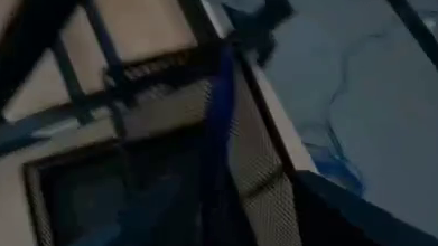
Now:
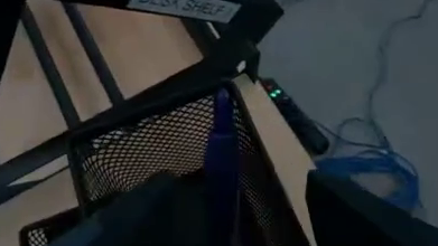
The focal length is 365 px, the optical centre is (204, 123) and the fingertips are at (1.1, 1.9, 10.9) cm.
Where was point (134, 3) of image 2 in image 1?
out of view
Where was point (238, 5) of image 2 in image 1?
[262, 0]
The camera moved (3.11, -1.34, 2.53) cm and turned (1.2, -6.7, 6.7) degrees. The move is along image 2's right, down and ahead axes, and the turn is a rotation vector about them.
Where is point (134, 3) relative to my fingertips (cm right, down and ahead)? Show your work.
Same point in image 1: out of view, so can't triangulate
Depth by eye ≈ 15.0 cm
Right of the camera = (x - centre x) * depth / focal length = (134 - 204) * 15.0 / 365 = -2.9 cm
Down from the camera = (y - centre y) * depth / focal length = (3 - 123) * 15.0 / 365 = -4.9 cm
From the fingertips = (right, down, depth) - fingertips = (-2.9, -4.9, 15.0) - (1.1, 1.9, 10.9) = (-4.0, -6.8, 4.1) cm
Between the fingers? no
